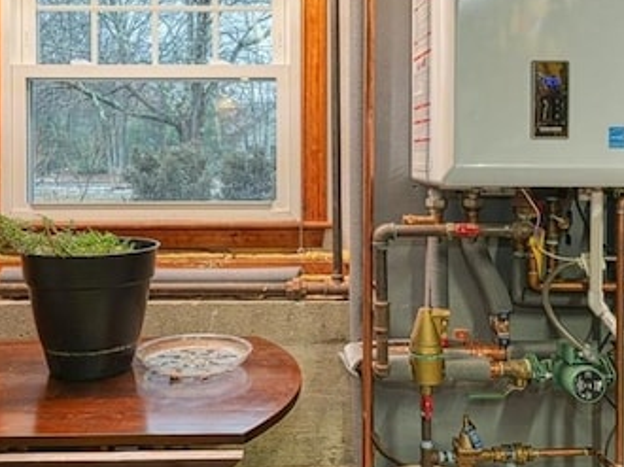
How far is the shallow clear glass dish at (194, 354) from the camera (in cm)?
163.0
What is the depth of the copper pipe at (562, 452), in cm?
167.7
